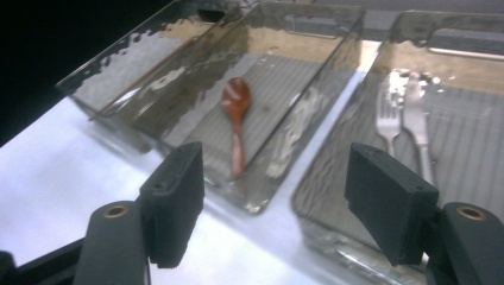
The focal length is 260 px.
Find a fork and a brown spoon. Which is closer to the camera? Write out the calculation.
Fork: at (388, 106), depth: about 29.9 cm
Brown spoon: at (235, 102), depth: about 33.7 cm
Comparison: 29.9 < 33.7
Closer to the camera: fork
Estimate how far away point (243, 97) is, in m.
0.340
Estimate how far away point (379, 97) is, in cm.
30.7
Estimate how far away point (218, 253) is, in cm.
24.4
